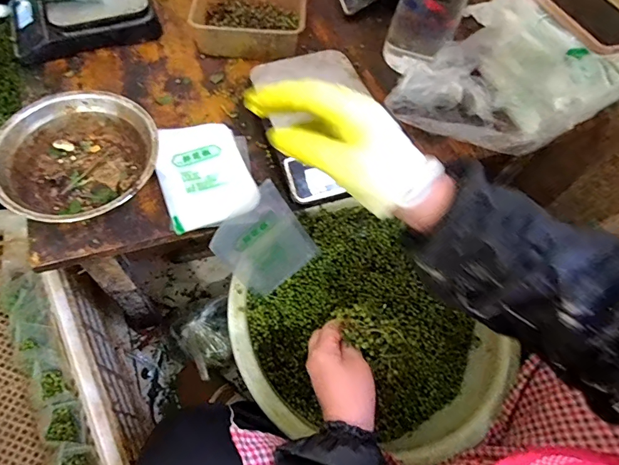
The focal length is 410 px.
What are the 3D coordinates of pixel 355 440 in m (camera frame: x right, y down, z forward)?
(0.037, 0.178, 0.360)

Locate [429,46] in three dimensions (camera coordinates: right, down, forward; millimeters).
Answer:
(178, -282, 655)

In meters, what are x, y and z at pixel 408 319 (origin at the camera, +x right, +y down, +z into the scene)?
(0.141, 0.128, 0.626)

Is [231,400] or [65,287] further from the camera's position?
[231,400]

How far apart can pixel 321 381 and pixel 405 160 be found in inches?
9.04

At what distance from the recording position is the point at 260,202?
512 mm

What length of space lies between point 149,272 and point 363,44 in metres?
0.625

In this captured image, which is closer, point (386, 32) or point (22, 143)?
point (22, 143)

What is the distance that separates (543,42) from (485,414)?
475 mm

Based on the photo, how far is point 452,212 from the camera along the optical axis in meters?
0.314

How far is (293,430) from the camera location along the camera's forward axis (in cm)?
48.6

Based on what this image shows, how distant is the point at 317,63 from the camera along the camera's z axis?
58.7 cm

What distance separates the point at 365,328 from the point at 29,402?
1.761ft

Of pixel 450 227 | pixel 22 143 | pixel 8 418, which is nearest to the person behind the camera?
pixel 450 227

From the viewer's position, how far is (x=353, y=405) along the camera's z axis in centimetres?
38.6

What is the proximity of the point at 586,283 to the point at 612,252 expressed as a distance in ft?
0.092

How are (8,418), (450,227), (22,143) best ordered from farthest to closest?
(8,418) → (22,143) → (450,227)

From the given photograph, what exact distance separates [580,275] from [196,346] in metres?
0.627

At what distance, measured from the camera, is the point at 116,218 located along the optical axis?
0.490 meters

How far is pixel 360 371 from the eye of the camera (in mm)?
411

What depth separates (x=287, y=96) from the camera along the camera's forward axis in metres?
0.319

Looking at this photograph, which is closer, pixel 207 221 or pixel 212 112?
pixel 207 221

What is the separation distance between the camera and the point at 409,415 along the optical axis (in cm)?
58.5
